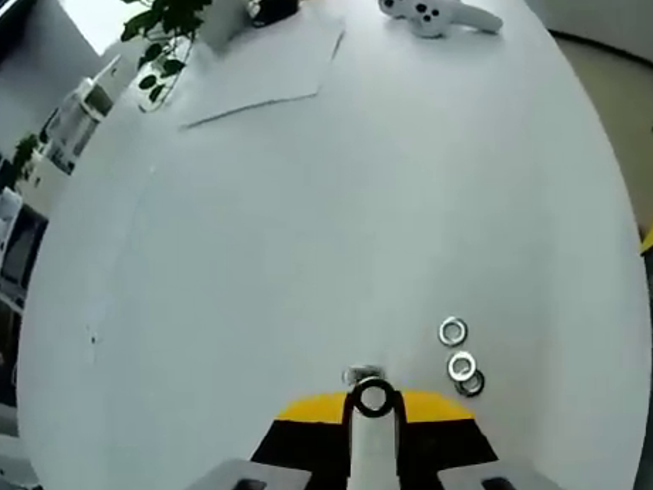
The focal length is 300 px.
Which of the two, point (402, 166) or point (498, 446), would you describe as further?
point (402, 166)

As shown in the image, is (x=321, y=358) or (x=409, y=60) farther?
(x=409, y=60)

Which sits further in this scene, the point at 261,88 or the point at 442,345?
the point at 261,88

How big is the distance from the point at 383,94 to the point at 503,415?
0.315 metres

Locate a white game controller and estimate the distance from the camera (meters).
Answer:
(436, 9), 0.288 meters

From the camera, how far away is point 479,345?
0.552 ft

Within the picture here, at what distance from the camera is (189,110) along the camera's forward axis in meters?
0.440

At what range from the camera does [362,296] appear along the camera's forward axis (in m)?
0.210

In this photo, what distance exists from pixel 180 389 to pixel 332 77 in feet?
1.253

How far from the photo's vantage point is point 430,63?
0.974ft

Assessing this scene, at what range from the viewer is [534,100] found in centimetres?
22.9

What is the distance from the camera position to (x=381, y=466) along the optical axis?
156 mm

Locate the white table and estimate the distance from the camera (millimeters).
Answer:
(365, 196), 244 millimeters

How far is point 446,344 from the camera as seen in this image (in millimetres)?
176

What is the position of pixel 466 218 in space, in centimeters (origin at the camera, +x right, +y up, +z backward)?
(10.3, 2.1, -20.6)

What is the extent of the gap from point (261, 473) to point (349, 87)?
35.6cm

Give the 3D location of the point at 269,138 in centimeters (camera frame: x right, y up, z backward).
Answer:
(-6.7, 11.9, -32.1)

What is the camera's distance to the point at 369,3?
0.437 metres

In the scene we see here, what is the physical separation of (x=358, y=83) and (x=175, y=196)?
0.850 feet

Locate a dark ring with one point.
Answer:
(372, 399)
